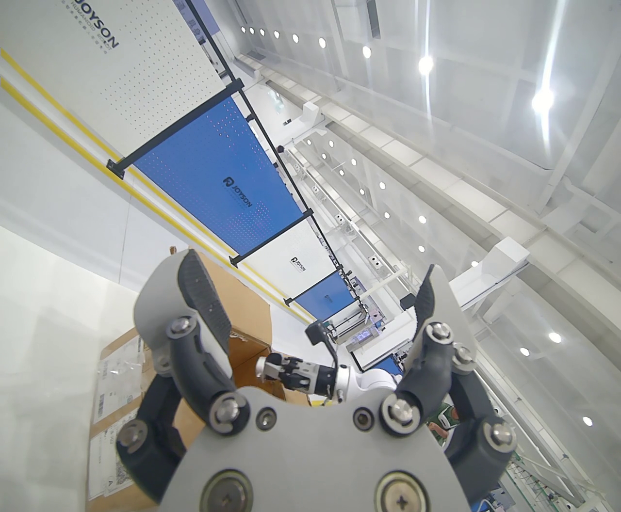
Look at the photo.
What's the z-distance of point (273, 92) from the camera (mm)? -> 7663
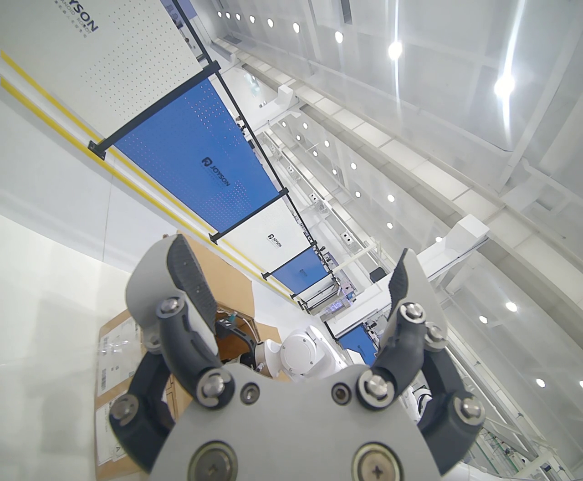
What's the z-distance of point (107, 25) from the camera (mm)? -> 1216
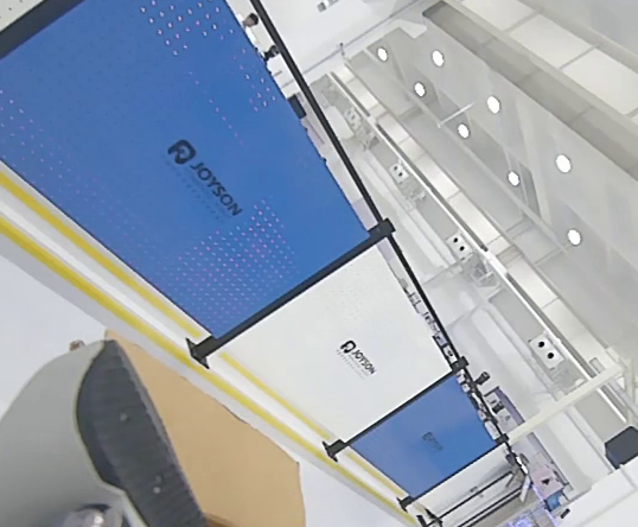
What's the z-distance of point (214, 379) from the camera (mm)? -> 2985
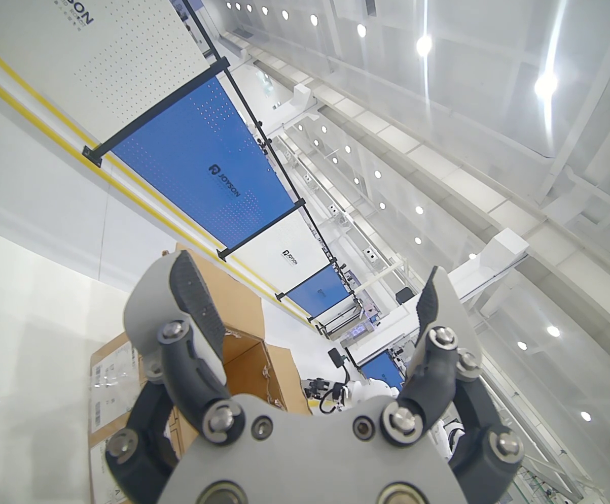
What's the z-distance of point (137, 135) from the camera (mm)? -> 1780
